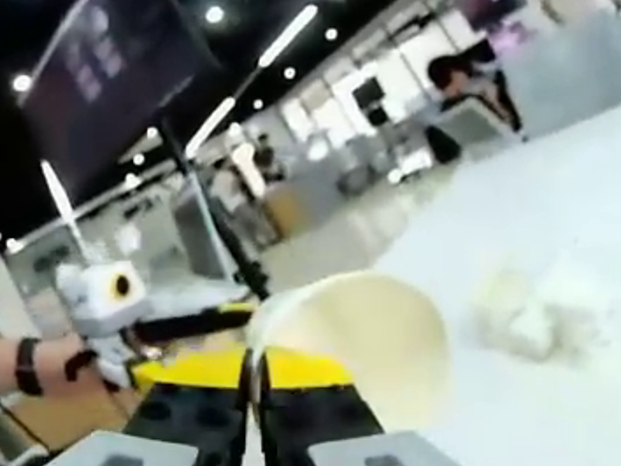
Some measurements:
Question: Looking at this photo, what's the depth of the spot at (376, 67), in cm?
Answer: 567.3

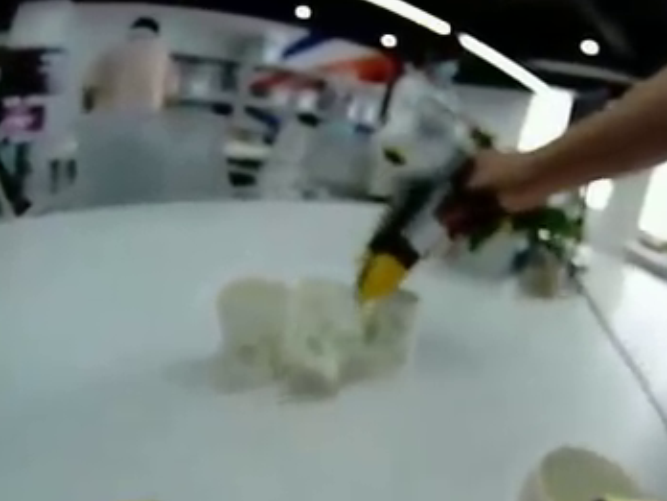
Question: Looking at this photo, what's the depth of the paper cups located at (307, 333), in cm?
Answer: 38.4

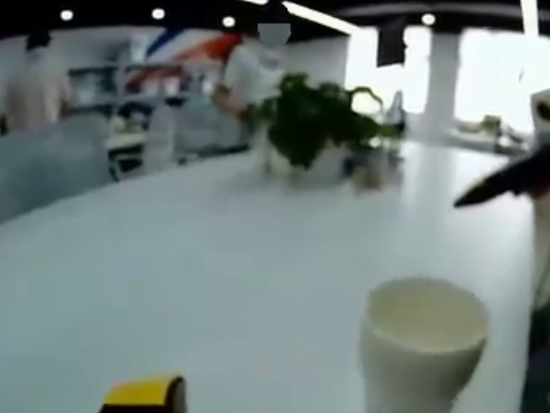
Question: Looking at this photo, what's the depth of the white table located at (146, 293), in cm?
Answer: 41.8

